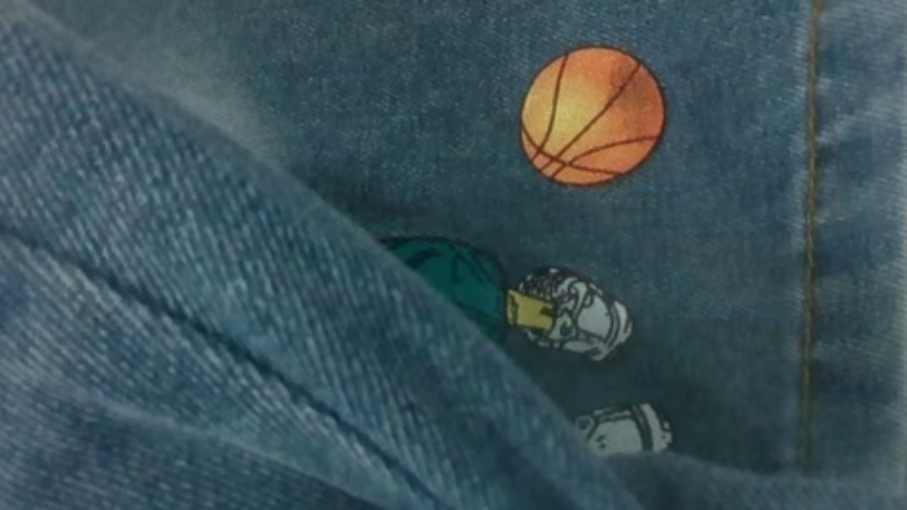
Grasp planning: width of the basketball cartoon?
31 millimetres
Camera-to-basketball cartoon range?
253 millimetres
